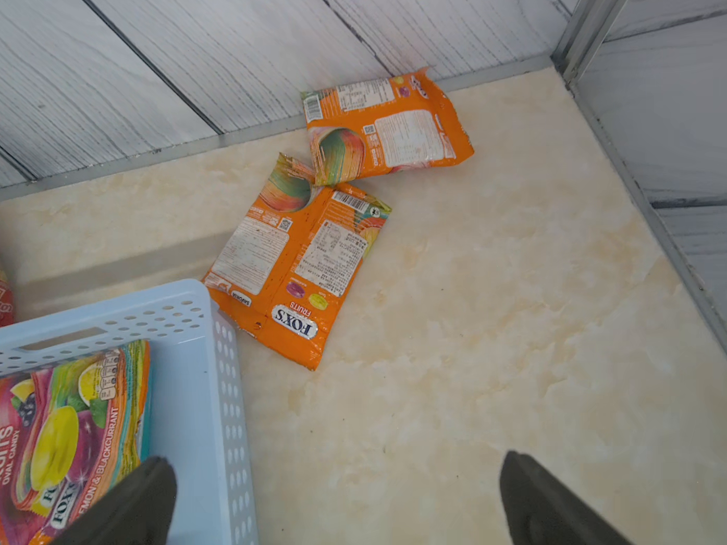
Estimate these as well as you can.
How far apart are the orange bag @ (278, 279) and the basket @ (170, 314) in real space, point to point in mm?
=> 95
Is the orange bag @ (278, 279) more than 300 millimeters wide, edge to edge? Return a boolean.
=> false
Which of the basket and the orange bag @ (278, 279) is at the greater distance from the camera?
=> orange bag
